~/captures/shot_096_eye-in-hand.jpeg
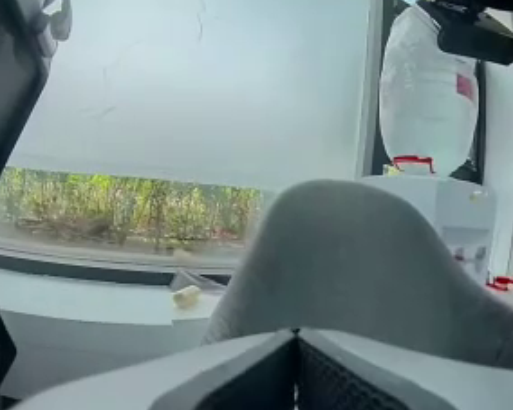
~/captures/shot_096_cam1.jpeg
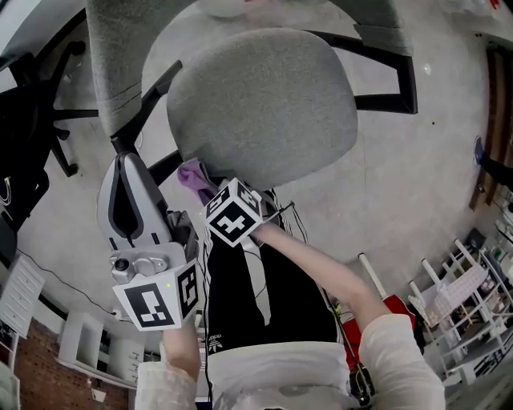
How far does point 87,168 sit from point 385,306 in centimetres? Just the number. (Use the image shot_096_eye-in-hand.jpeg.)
102.4
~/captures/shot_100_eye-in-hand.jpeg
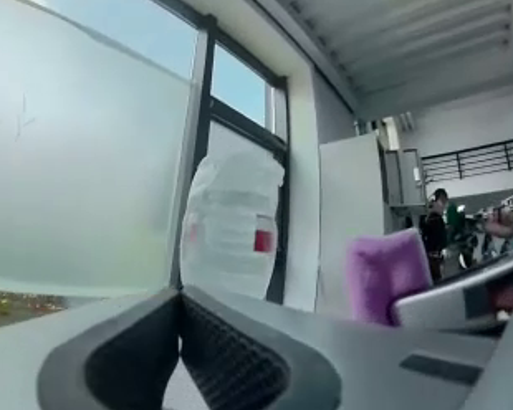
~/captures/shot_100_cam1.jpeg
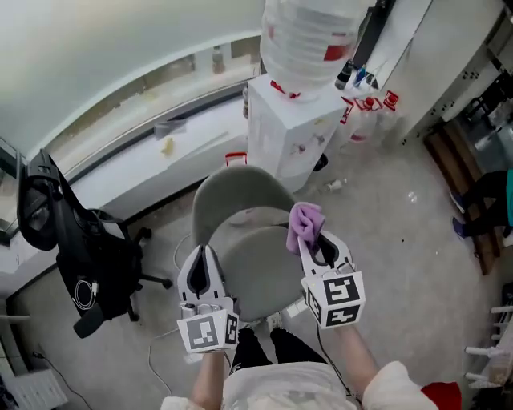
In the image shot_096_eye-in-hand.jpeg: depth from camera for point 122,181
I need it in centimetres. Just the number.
98.0
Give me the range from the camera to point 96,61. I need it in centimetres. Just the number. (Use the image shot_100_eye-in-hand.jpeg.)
86.8
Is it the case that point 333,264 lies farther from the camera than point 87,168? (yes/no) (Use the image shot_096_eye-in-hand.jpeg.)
no
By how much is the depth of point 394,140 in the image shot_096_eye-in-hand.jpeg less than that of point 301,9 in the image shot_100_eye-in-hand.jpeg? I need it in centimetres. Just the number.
106.6
